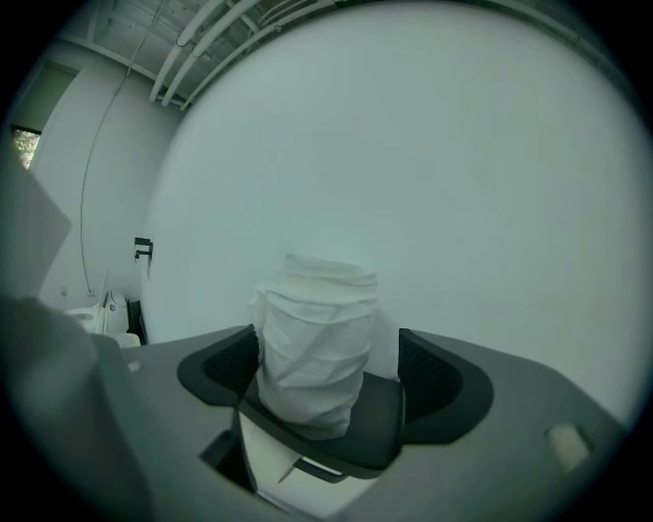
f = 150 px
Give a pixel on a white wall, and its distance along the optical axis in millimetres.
429,153, 120 mm
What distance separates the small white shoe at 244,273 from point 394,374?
Not found.
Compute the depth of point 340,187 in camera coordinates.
155 mm.
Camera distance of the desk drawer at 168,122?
No desk drawer visible.
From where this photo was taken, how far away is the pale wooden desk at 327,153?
Not visible.
